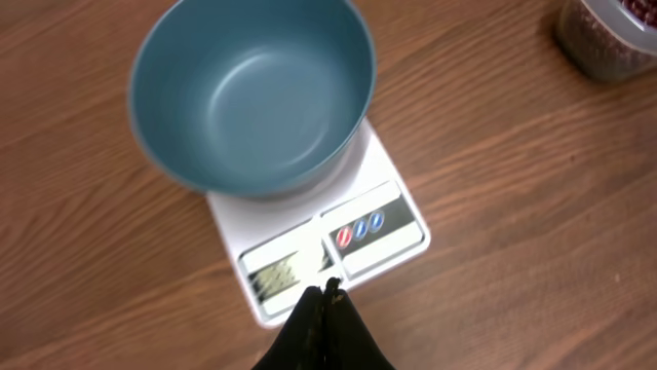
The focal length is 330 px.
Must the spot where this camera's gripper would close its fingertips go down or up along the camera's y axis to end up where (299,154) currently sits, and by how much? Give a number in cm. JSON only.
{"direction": "up", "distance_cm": 5.9}

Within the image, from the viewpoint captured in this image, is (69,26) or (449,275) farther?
(69,26)

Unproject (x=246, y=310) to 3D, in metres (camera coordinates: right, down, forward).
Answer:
(-0.070, 0.105, 0.279)

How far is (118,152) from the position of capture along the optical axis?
1.098ft

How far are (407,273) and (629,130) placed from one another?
0.23m

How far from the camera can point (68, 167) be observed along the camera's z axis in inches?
13.23

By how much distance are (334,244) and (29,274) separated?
290 millimetres

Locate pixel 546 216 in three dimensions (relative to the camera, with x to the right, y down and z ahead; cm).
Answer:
(17.9, 2.5, 27.4)

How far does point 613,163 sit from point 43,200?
1.735ft

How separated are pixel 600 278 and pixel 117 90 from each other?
1.584 ft

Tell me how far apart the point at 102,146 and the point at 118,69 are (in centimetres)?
9.1

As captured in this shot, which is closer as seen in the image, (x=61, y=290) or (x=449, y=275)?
(x=449, y=275)

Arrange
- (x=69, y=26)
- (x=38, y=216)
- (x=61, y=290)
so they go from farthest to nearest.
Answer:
(x=69, y=26), (x=38, y=216), (x=61, y=290)

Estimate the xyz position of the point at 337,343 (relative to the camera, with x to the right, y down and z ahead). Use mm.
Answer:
(1, 31, 65)

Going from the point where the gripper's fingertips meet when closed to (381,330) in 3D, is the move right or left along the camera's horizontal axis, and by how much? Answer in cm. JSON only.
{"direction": "right", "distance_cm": 4.2}

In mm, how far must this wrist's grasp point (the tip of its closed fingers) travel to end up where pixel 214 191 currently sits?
129

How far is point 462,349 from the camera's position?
254 mm

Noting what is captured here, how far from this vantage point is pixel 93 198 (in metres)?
0.32

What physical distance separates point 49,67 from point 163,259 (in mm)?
274

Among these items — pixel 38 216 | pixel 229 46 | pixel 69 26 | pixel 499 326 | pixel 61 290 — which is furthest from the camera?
pixel 69 26

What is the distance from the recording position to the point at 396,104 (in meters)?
0.32

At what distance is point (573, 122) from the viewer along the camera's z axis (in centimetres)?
29.3

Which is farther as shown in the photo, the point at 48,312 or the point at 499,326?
the point at 48,312

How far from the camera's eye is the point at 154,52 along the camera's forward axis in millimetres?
239

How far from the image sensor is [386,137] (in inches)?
12.10

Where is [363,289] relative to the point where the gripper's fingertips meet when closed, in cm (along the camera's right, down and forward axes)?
(2.9, 5.1, 17.8)

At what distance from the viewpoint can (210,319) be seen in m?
0.28
